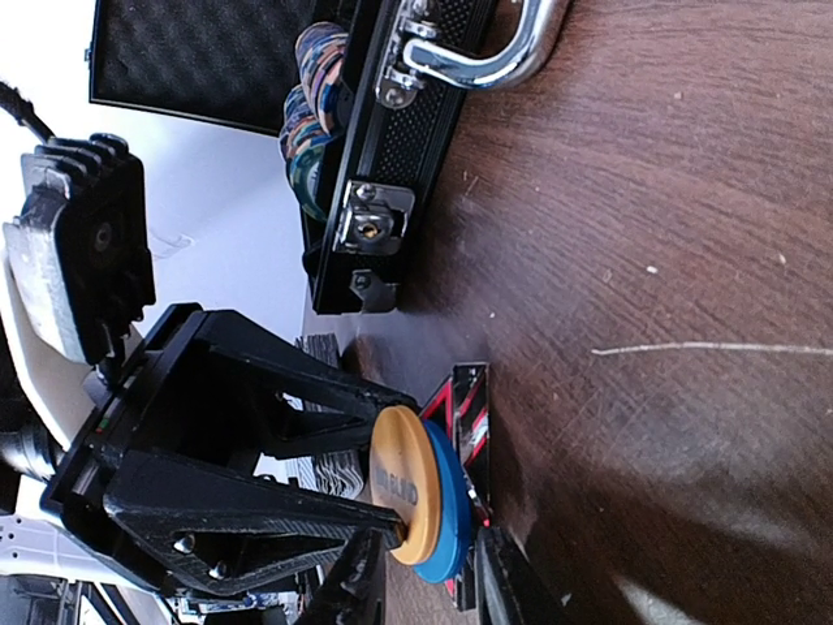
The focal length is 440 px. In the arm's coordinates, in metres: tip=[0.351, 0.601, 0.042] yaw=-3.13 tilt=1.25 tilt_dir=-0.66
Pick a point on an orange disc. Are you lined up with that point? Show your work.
Orange disc: at (406, 487)
Spot straight below the gripper: (451, 543)
Error right in the image ≈ -0.017 m
Error up in the image ≈ 0.012 m
Image right, in the arm's axes = (cos(yaw), sin(yaw)) = (cos(-3.13), sin(-3.13)) = (-1.000, -0.012)
Image up, in the arm's axes = (-sin(yaw), cos(yaw)) = (0.012, -1.000)
Move = error right · image right + error up · image up = -0.017 · (-1.000, -0.012) + 0.012 · (0.012, -1.000) = (0.017, -0.012) m
New position = tip + move = (0.351, 0.601) + (0.017, -0.012) = (0.368, 0.589) m
Distance to move = √(0.017² + (-0.012)²) = 0.021 m
Lined up (within 0.02 m)? 0.021 ≥ 0.02, so no
